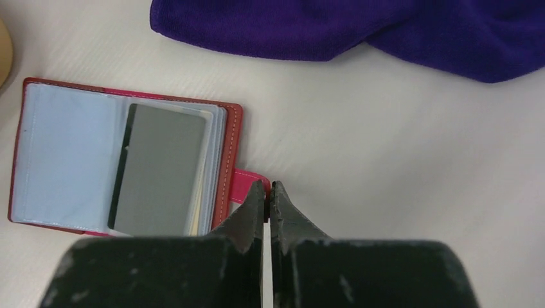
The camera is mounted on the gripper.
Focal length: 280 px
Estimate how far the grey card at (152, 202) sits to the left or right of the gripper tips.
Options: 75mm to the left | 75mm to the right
75mm to the left

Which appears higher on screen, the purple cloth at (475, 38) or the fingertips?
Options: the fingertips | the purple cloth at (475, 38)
the purple cloth at (475, 38)

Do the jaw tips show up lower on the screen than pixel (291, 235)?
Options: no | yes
no

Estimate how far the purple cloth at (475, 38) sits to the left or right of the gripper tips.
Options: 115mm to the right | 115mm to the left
115mm to the right

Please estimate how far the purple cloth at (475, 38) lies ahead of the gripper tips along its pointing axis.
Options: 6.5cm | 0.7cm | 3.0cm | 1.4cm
6.5cm

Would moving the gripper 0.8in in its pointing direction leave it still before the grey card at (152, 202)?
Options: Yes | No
No

